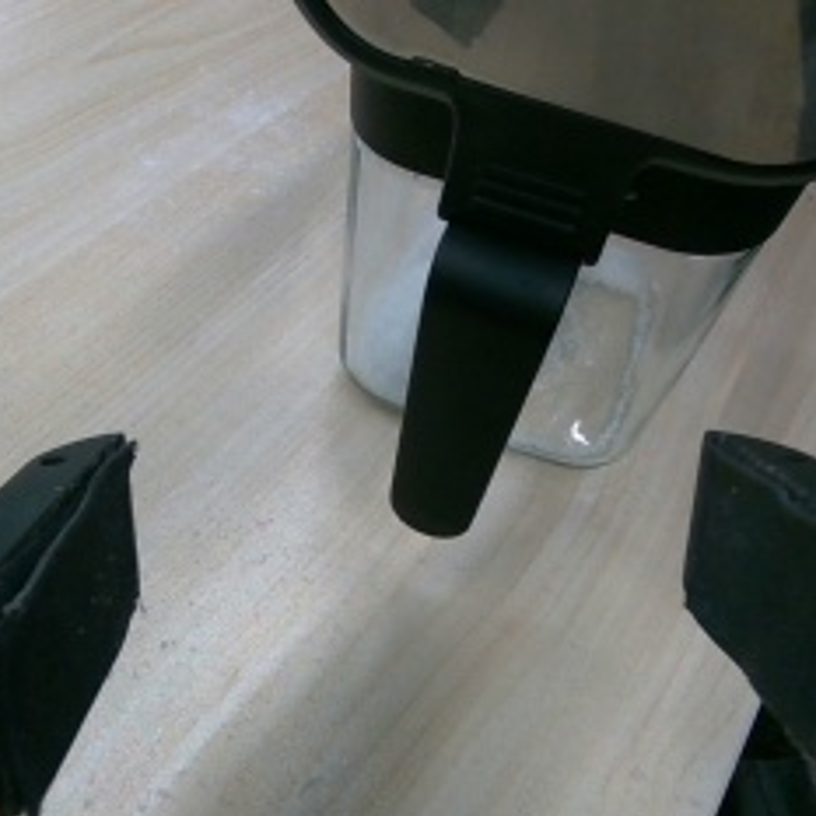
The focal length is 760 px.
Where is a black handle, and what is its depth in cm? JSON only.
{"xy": [499, 281], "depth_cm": 9.9}
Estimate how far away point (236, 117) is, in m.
0.24
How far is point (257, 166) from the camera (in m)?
0.23
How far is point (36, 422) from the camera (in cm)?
17.2
